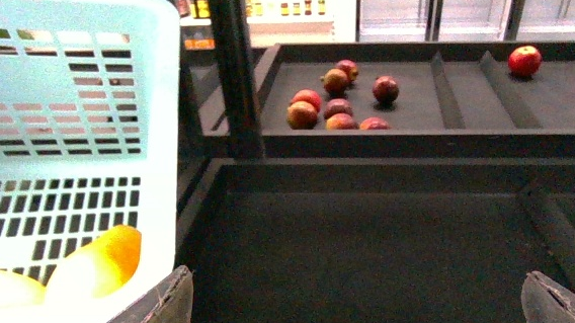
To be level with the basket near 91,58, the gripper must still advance 0.29 meters.
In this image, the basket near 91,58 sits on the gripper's left.
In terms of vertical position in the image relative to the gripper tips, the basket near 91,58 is further up.
